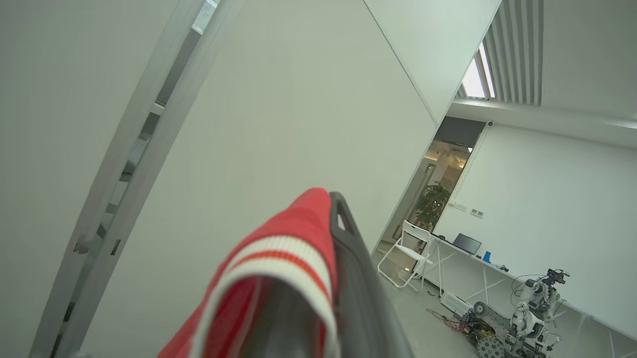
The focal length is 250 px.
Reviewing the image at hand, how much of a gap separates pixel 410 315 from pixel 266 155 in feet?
7.446

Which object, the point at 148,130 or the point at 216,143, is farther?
the point at 216,143

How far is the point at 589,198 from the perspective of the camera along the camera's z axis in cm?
239.8

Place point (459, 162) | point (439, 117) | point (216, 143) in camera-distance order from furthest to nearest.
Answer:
point (459, 162), point (439, 117), point (216, 143)

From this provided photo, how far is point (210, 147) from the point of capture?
1.658 ft

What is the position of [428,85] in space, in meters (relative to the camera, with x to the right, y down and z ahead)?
(0.435, -0.362, 0.948)

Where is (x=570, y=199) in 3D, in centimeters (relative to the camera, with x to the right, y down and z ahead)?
(272.1, 22.9, 251.4)

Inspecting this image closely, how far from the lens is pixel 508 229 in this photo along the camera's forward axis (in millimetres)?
2827

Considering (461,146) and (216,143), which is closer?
(216,143)

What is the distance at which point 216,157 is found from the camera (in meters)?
0.521

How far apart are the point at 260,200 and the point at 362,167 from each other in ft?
1.294

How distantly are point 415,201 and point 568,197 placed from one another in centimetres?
175.0

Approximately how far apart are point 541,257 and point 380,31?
10.374 ft

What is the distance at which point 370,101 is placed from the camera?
2.533 ft

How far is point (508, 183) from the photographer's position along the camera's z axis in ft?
9.749

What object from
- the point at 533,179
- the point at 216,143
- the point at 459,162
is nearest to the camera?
the point at 216,143

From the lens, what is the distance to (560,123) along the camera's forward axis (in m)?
2.572

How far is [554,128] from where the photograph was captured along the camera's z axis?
266.3cm

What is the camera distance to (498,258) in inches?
110.26

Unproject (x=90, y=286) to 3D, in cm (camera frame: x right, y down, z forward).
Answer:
(-43.8, 21.0, 44.8)

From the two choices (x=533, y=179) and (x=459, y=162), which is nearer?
(x=533, y=179)

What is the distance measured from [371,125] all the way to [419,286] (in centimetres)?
291.3

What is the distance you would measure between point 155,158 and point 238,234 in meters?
0.271
